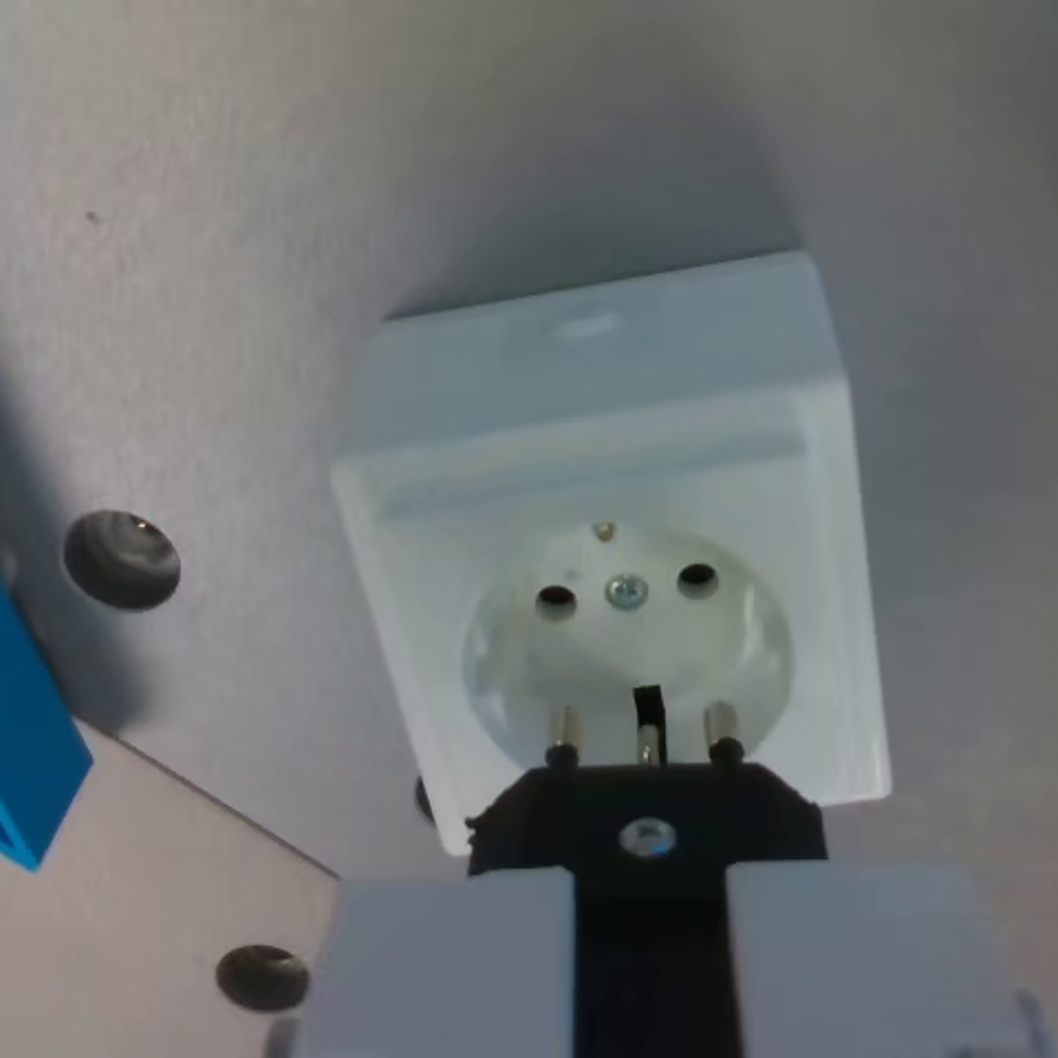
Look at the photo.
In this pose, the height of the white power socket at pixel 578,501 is 50 mm.
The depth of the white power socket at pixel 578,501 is 153 mm.
